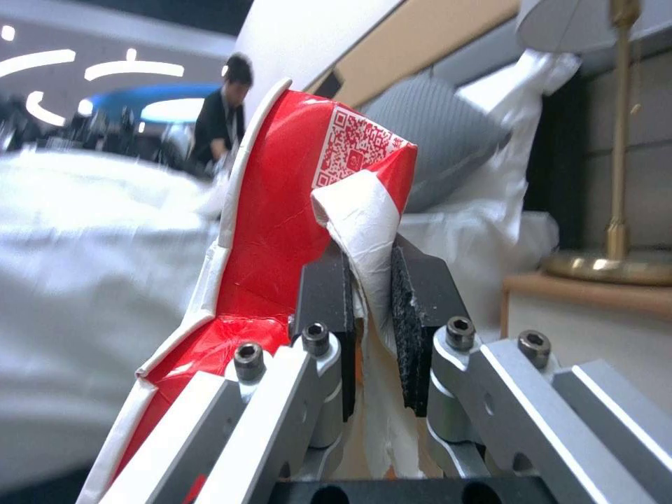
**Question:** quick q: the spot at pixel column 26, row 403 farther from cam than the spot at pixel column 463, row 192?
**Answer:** nope

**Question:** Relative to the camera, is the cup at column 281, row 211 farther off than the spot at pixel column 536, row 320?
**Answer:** nope

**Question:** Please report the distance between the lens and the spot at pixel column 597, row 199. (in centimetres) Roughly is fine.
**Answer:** 78 centimetres

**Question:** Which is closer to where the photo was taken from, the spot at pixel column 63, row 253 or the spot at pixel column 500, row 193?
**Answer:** the spot at pixel column 63, row 253

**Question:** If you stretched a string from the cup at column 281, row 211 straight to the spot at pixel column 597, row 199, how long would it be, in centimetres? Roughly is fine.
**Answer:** 88 centimetres

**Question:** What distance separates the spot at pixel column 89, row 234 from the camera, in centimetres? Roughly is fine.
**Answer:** 39 centimetres

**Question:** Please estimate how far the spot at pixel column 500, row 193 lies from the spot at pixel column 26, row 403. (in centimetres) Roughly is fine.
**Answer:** 79 centimetres

